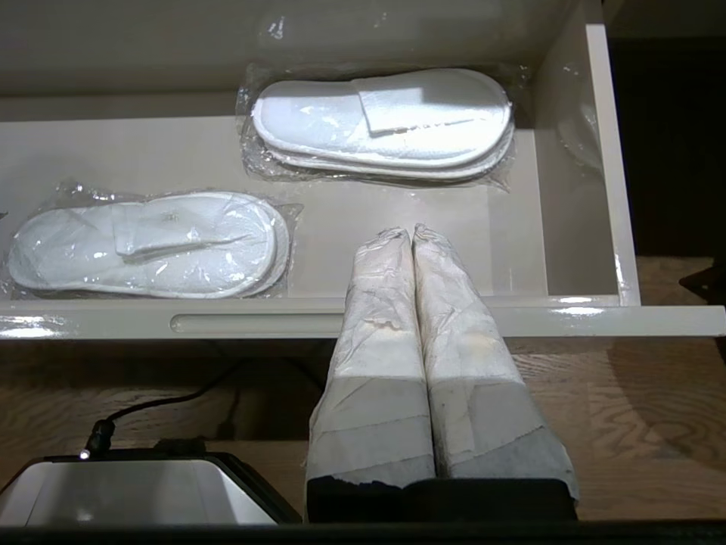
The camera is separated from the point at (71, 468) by 61.6 centimetres.
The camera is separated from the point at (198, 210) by 50.7 centimetres.
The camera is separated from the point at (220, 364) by 89.8 centimetres.
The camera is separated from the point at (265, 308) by 30.2 centimetres.
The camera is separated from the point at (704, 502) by 78.6 centimetres.
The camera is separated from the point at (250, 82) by 53.2 centimetres.
